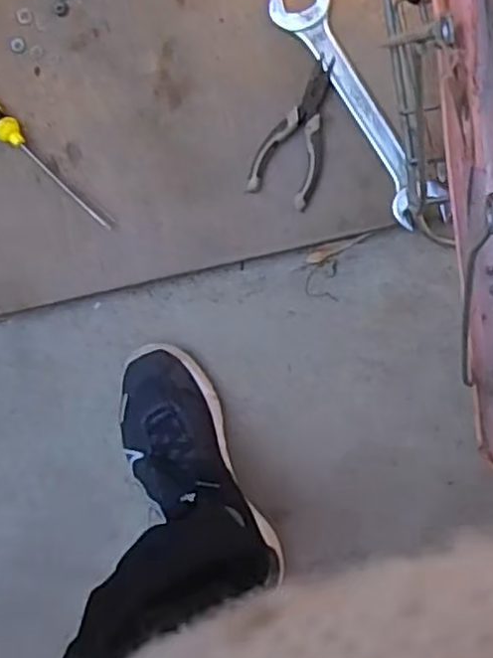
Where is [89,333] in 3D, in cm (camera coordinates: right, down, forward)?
(-16.8, 0.5, 75.7)

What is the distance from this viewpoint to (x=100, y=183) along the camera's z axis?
734 millimetres

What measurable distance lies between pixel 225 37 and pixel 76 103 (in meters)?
0.173

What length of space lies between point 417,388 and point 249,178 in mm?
280

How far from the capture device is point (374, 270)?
72.2 centimetres

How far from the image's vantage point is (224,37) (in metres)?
0.715

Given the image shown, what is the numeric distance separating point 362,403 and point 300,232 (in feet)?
0.625

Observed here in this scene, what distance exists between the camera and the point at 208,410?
71.6cm

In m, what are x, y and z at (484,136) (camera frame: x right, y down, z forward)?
(0.213, -0.172, 0.609)

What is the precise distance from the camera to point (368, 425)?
729 mm

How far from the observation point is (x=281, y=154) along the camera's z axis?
698 millimetres

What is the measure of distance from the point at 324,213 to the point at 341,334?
129 millimetres

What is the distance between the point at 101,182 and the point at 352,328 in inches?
12.03

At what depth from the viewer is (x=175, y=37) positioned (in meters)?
0.724

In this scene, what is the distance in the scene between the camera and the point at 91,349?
0.759m

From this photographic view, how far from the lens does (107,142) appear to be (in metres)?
0.734

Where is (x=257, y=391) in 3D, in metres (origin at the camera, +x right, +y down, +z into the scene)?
(0.012, 0.065, 0.730)

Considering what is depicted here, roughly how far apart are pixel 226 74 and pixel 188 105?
0.051 m
